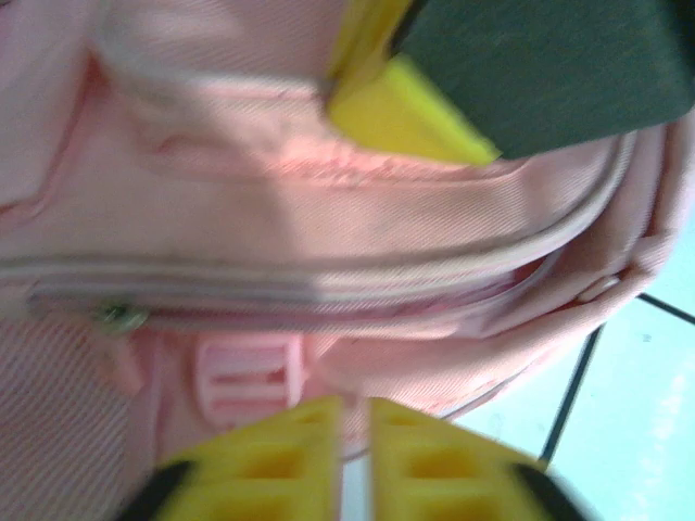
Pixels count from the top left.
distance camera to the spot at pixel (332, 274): 5 inches
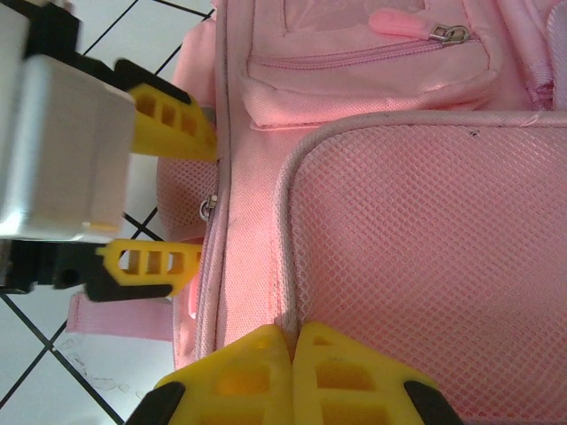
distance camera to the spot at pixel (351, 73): 6 inches
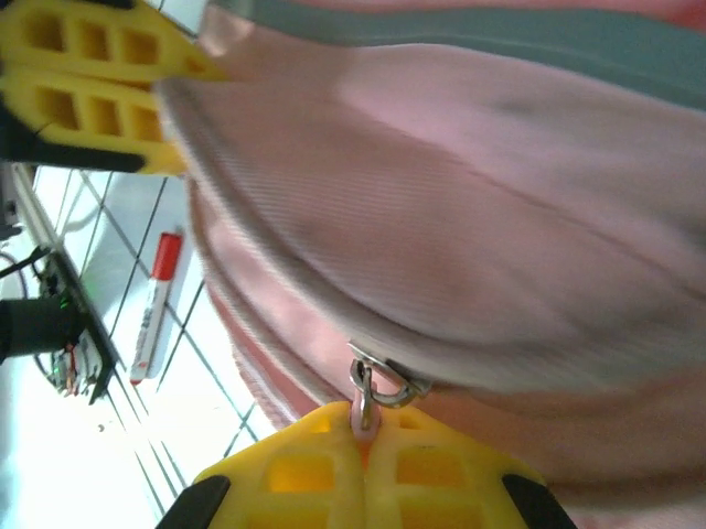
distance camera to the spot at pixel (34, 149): 5 inches
